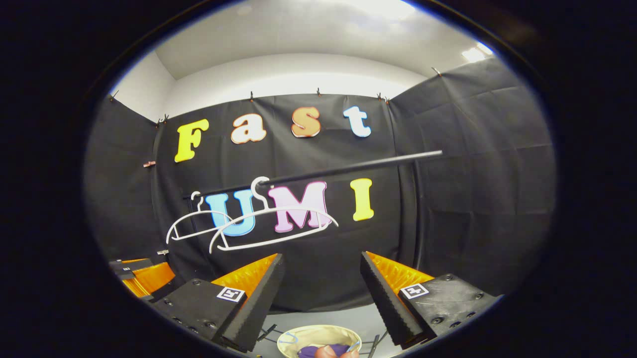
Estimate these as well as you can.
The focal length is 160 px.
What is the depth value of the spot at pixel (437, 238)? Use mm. 743 millimeters.
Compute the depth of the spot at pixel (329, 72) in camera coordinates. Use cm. That's 136.2 centimeters.
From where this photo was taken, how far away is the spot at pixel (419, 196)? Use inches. 10.2 inches or so.
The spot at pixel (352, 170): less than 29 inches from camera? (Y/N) Y.
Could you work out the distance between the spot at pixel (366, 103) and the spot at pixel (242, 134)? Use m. I get 0.970 meters.
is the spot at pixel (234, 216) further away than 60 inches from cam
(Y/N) N.
